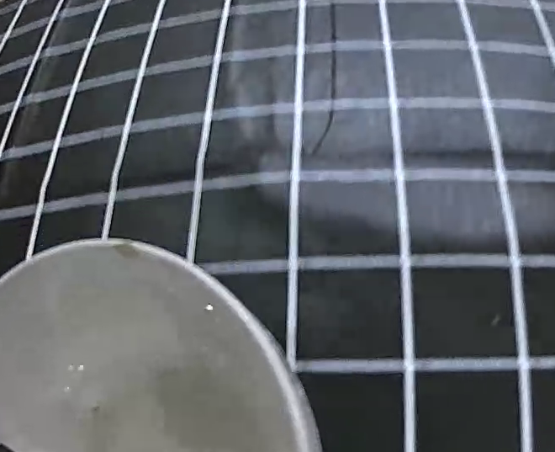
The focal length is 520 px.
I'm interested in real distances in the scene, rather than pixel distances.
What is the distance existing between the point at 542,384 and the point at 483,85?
169 mm

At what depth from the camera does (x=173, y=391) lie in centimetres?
14.9

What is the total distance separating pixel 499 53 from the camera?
28.2cm

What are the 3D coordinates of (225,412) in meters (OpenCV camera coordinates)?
(-0.016, 0.054, 0.143)

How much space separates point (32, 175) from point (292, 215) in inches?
6.90

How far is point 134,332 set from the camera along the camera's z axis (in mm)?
145

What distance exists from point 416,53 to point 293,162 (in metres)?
0.106

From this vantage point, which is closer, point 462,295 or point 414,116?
point 462,295

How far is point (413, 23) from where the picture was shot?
30.4cm

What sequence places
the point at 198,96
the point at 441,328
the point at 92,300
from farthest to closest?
the point at 198,96 > the point at 441,328 > the point at 92,300

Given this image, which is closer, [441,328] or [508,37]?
[441,328]

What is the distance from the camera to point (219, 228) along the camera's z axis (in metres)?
0.259

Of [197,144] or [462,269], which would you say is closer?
[462,269]

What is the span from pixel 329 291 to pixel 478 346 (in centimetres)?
7.2

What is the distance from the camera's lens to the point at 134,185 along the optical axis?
28.3 cm

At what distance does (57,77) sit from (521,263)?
326 mm

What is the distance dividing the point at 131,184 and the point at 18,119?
130mm

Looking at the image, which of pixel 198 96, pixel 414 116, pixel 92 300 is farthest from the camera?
pixel 198 96

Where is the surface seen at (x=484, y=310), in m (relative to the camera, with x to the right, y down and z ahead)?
(0.093, 0.035, 0.216)

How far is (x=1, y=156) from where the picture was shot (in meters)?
0.322

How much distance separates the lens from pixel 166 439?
5.78 inches

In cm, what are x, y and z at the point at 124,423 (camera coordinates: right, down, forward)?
(-5.0, 6.1, 15.0)

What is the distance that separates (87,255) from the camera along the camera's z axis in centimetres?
12.5
